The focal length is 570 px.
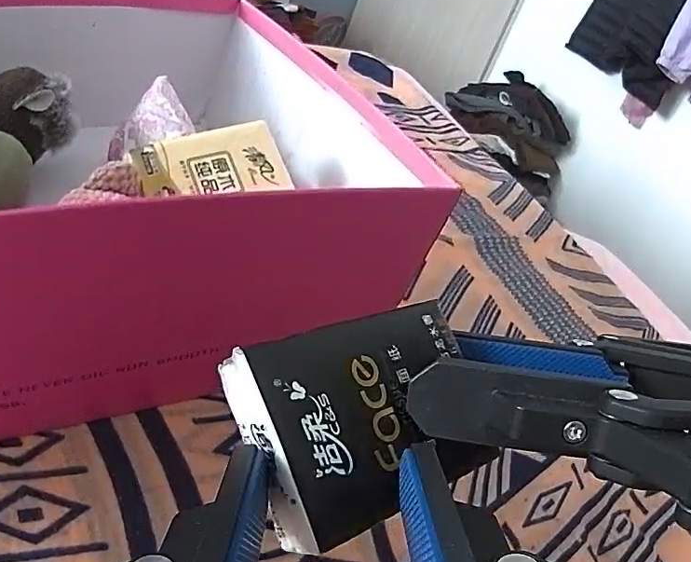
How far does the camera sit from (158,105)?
0.972ft

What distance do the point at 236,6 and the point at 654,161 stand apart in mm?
1447

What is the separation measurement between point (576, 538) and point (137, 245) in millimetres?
241

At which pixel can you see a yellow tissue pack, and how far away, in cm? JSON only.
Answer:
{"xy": [221, 166], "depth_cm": 26.1}

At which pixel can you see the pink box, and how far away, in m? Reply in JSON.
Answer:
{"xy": [52, 300], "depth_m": 0.159}

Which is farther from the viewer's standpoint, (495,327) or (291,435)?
(495,327)

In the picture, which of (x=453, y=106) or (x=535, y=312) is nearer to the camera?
(x=535, y=312)

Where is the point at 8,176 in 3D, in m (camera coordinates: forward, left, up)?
(0.220, 0.148, 0.048)

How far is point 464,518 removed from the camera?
0.299ft

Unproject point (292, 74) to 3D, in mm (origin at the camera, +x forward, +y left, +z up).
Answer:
(328, 31, 124)

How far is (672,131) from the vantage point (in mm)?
1384

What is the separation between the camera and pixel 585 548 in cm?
24.5

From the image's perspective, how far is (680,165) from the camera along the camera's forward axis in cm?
137.5

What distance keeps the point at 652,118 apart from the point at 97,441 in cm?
165.1

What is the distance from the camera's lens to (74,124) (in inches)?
11.07

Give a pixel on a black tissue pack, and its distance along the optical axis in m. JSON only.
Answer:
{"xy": [332, 436], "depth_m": 0.122}

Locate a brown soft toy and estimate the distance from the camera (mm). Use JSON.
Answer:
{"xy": [24, 111], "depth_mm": 252}

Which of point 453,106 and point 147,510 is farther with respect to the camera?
point 453,106

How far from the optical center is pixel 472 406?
0.400ft

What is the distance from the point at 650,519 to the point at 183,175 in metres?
0.309

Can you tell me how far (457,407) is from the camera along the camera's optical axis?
0.124 m
